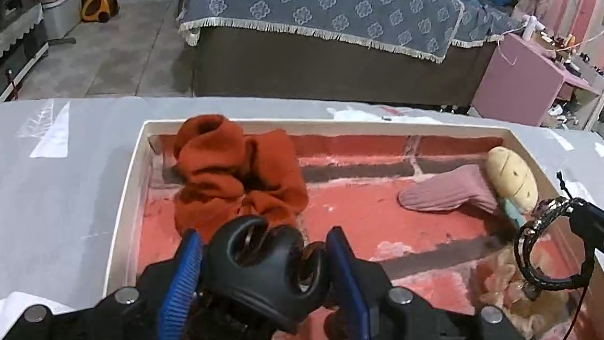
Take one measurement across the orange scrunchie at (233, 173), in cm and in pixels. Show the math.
Actual span: about 6.8 cm
Edges: (183, 178), (301, 176)
Apparent span = sqrt((301 - 183)^2 + (178 - 176)^2) = 118 px
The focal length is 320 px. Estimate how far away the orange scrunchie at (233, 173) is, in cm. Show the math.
Depth = focal length * actual span / apparent span = 320 * 6.8 / 118 = 18.4 cm
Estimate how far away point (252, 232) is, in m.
0.125
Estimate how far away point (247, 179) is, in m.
0.186
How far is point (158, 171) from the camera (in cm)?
21.8
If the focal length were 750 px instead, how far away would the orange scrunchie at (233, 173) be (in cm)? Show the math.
Depth = focal length * actual span / apparent span = 750 * 6.8 / 118 = 43.2 cm
